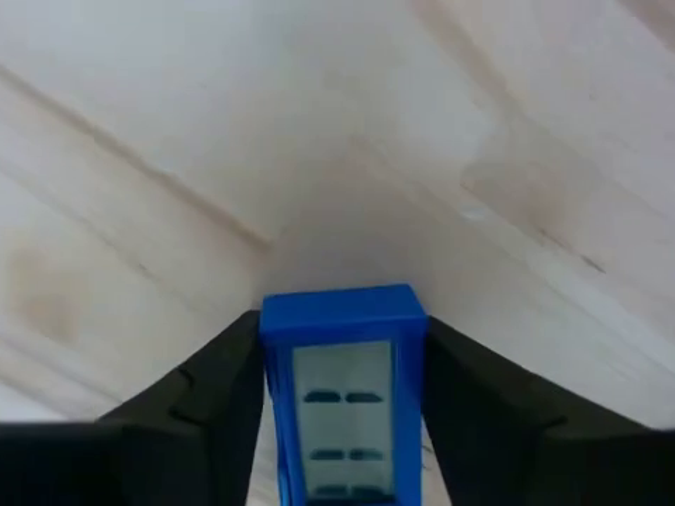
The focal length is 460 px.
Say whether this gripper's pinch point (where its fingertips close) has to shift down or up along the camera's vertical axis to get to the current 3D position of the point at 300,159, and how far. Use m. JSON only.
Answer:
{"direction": "up", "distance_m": 0.040}

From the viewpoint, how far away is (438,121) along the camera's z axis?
9.9 cm

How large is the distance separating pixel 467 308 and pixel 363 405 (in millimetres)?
36

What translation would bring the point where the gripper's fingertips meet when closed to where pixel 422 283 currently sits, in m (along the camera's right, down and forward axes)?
(0.019, -0.012, 0.001)

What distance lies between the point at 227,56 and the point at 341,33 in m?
0.024

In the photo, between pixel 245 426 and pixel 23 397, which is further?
pixel 23 397

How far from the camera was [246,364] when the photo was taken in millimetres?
78

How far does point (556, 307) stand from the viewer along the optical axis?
0.376ft

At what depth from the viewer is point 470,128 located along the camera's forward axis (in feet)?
0.326

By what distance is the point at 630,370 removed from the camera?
0.122 metres

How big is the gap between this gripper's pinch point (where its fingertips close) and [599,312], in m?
0.063

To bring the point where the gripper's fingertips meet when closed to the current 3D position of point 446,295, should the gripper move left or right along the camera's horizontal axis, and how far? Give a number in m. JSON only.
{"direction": "right", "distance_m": 0.025}

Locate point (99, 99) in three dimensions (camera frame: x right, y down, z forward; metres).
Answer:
(-0.051, -0.033, 0.093)

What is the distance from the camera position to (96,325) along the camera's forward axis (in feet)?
0.364

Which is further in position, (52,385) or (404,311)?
(52,385)

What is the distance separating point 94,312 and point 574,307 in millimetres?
119

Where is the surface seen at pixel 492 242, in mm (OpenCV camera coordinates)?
(36, -2, 108)

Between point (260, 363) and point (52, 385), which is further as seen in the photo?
point (52, 385)

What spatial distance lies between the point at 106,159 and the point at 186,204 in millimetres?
20

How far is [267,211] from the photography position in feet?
0.339

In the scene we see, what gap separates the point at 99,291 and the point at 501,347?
0.102m

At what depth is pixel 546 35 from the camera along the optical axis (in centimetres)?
9.4

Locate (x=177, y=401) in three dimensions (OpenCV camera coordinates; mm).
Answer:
(-22, 21, 62)

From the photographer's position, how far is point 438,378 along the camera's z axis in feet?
0.293
